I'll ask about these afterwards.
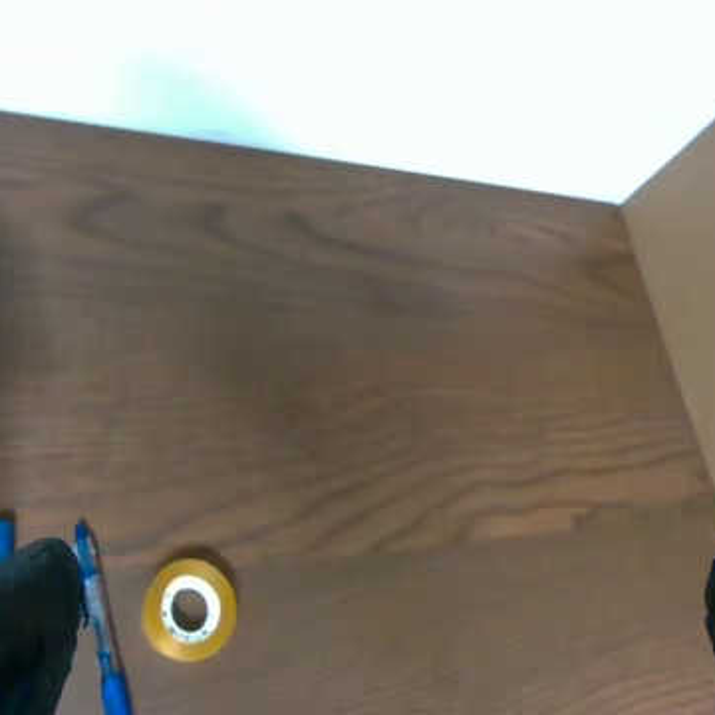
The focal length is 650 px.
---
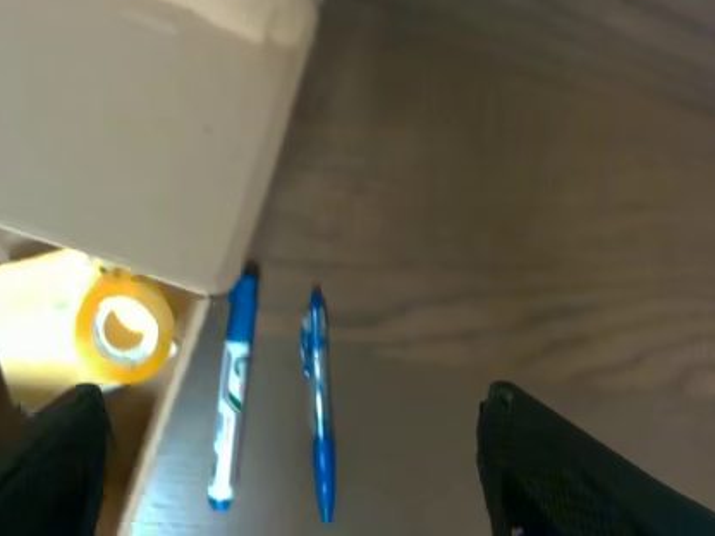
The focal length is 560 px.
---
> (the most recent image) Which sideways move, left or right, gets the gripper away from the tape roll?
right
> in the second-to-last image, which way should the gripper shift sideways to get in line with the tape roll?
left
